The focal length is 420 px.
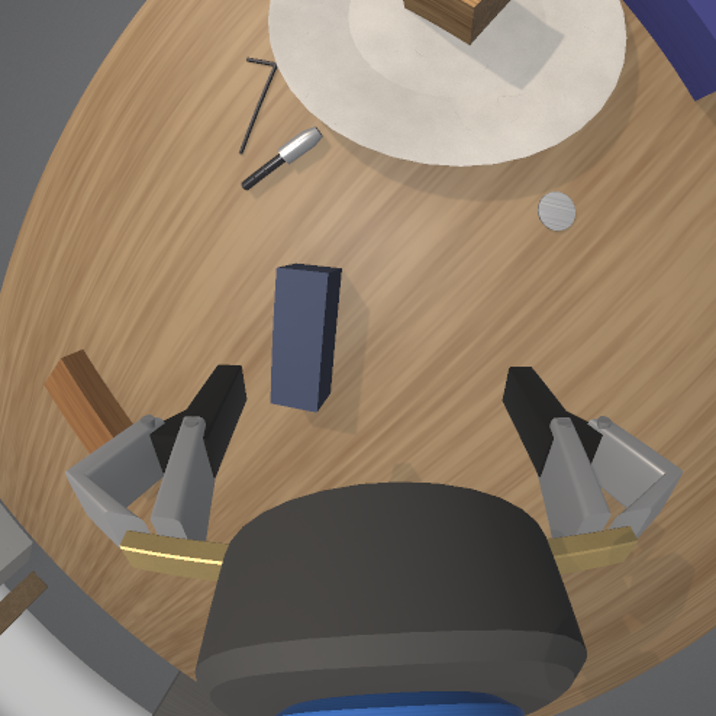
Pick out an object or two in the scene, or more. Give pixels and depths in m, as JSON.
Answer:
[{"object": "block", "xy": [303, 335], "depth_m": 0.217}, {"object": "plate", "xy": [442, 77], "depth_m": 0.186}, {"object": "hex key", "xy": [261, 97], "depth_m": 0.208}, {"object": "plug", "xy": [286, 155], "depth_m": 0.209}, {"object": "coin", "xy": [557, 210], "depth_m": 0.197}]

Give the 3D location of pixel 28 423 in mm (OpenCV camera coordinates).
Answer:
(-348, 69, 341)

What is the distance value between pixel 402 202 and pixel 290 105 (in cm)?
8.9

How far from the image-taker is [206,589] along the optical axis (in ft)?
1.136

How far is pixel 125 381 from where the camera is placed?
0.951ft

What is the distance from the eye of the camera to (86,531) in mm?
369

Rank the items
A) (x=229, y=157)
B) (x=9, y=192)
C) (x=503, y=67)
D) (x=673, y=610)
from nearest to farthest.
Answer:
(x=503, y=67)
(x=229, y=157)
(x=673, y=610)
(x=9, y=192)

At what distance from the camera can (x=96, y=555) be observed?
380 millimetres

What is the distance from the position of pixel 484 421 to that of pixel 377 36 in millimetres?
234

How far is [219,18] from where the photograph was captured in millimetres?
198

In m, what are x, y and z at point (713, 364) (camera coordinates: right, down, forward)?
(0.228, 0.004, 0.199)

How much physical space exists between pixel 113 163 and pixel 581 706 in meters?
2.792

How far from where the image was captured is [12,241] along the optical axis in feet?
4.342

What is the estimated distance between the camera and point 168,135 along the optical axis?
22.8 cm

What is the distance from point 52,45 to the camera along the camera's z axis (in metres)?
1.036

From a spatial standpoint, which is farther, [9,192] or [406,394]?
[9,192]

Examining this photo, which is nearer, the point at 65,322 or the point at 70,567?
the point at 65,322

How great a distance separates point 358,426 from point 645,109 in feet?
0.863
